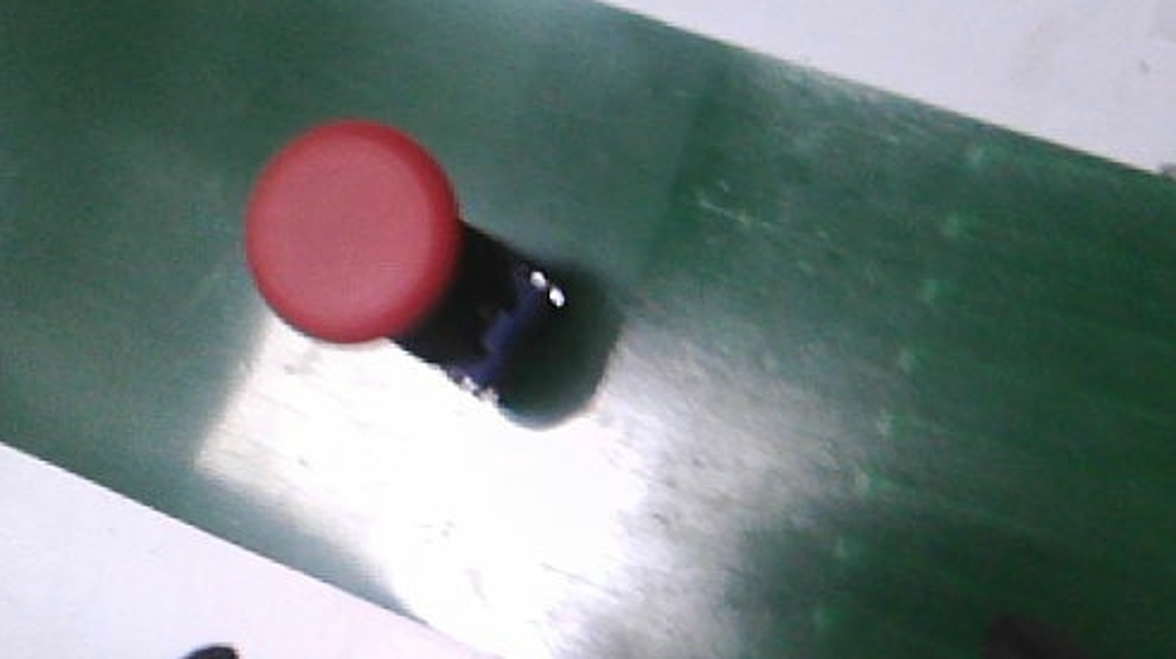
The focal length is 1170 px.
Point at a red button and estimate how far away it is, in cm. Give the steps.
Pixel: (352, 206)
Edge pixels: (353, 122), (353, 342)
Size in the image = 342 − 122 = 220 px
Actual size ≈ 3.4 cm
Distance = focal length × actual size ÷ size in the image = 1170 × 3.4 ÷ 220 = 18.1 cm
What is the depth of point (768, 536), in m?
0.256
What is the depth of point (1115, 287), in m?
0.248
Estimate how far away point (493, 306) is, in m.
0.219
